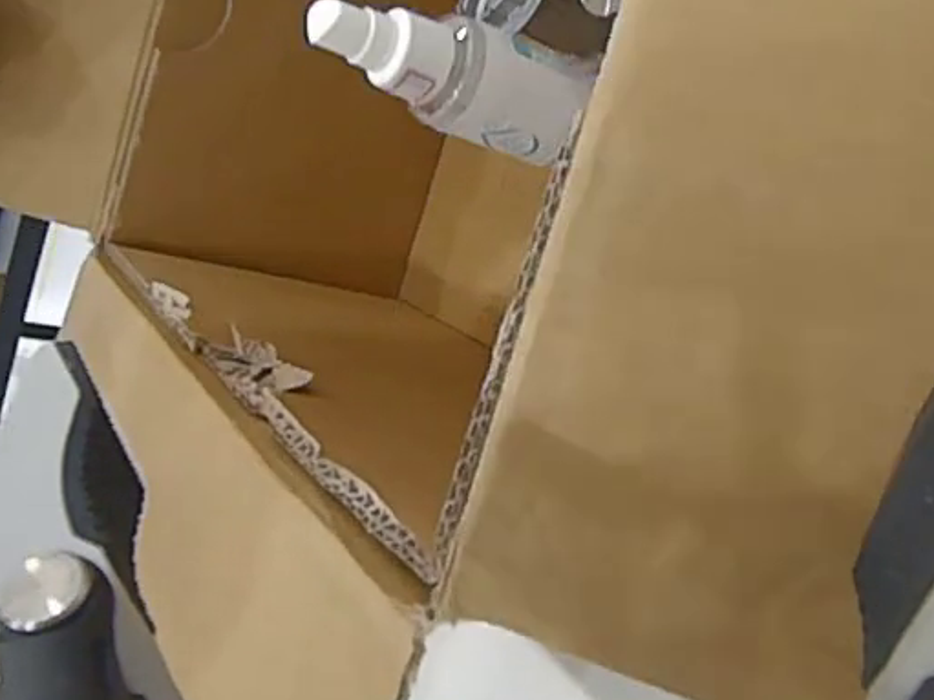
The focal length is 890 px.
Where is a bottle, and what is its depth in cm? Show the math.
Pixel: (454, 68)
Edges: (423, 124), (461, 16)
Span in pixels = √((461 - 423)² + (124 - 16)²) = 114 px
Real span ≈ 4.0 cm
Depth = focal length · real span / span in pixels = 890 · 4.0 / 114 = 31.2 cm
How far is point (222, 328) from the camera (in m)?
0.316
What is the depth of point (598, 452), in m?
0.159
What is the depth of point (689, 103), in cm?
15.2
